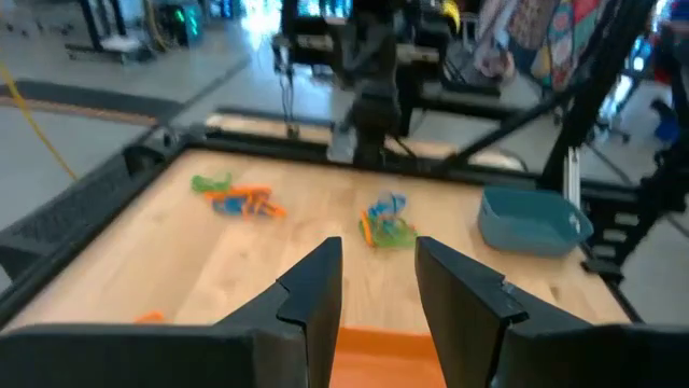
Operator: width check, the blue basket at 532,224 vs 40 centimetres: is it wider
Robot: no
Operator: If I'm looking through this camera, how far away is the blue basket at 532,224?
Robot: Approximately 599 millimetres.
